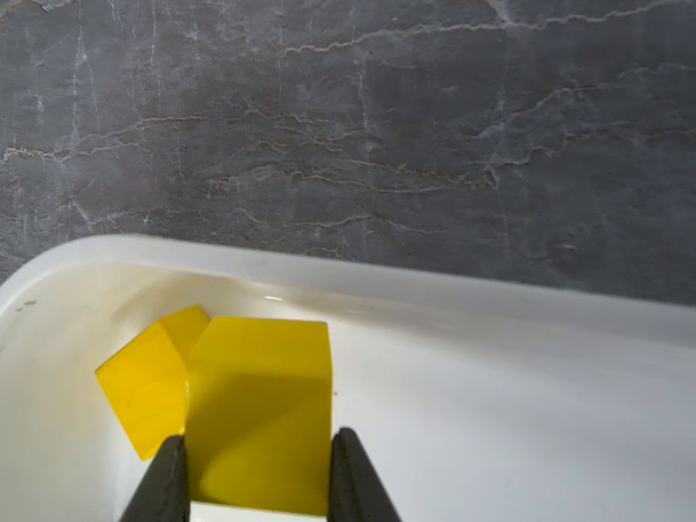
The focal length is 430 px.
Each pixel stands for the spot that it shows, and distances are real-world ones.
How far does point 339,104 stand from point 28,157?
0.133 meters

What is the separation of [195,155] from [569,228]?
125 mm

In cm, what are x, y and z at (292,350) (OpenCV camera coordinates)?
(-1.2, 1.7, 9.1)

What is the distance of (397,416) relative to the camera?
0.491 feet

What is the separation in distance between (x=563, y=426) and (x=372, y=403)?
0.179 ft

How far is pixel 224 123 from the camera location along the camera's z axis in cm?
15.0

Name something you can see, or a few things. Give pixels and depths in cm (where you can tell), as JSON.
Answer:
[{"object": "white tray", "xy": [505, 324]}, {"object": "yellow cube", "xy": [258, 385], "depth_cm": 8.4}]

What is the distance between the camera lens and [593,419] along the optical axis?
0.482ft

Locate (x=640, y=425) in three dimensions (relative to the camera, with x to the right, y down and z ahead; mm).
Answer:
(80, 42, 146)

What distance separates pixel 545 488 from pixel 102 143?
18.8cm

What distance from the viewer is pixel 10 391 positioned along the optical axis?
0.356 feet

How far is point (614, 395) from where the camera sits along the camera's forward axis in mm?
146

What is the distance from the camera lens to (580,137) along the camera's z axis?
145 millimetres

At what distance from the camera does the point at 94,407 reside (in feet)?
0.491

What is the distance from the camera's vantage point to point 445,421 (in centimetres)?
14.9
